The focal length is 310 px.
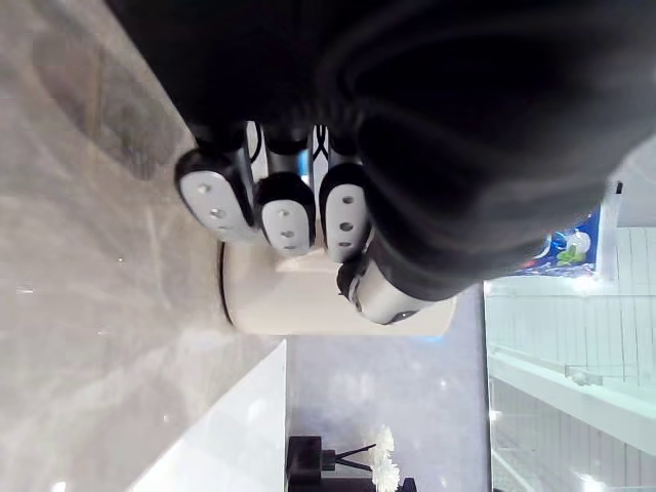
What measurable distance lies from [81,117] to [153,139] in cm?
3.2

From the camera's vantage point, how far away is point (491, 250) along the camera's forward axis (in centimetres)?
6.4

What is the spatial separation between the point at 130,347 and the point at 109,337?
0.012 meters

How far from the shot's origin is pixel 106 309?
0.300ft

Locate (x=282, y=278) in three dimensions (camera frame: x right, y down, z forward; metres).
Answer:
(-0.030, 0.011, 0.171)

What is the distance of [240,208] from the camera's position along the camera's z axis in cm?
10.1

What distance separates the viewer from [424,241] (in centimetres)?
6.7

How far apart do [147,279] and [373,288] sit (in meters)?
0.082

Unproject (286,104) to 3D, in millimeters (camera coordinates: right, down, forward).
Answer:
(-11, -34, 67)

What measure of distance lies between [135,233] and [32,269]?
0.037 metres

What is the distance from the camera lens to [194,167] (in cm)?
8.4

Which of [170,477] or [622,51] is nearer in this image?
[622,51]

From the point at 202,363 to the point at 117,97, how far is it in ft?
0.398

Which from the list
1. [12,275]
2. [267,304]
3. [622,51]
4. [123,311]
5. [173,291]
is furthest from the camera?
[267,304]

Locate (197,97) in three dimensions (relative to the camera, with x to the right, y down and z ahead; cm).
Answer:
(-3.0, -3.5, 6.6)

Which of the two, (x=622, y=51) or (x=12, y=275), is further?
(x=12, y=275)

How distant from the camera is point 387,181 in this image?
2.47 inches

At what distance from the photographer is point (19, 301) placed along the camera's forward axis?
6.5 centimetres

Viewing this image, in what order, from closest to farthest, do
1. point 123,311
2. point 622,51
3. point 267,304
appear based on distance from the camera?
point 622,51
point 123,311
point 267,304

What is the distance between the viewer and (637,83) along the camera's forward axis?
0.038m

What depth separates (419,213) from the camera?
6.1 cm

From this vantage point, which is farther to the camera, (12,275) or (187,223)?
(187,223)

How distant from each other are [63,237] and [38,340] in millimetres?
25
